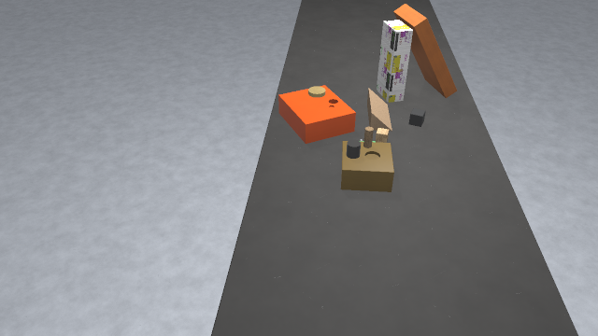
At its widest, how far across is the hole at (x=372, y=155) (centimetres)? 3.0
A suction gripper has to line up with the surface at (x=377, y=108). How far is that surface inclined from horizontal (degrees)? 42
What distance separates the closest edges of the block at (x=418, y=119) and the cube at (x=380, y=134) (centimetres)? 8.4
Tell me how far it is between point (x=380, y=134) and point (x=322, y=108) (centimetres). 14.4
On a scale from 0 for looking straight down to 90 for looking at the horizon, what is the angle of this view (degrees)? 54
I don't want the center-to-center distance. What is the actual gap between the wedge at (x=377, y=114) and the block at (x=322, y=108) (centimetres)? 3.6
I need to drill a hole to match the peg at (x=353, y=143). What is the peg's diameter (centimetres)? 2.7
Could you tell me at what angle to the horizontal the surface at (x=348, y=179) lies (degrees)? 90
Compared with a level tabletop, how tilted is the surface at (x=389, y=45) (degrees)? 90
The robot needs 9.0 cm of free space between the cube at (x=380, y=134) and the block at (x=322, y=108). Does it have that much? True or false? false
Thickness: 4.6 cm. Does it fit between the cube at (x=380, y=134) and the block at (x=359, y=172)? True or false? true
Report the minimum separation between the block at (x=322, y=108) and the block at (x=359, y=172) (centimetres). 8.6
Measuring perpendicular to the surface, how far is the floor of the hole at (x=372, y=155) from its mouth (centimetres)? 0.6
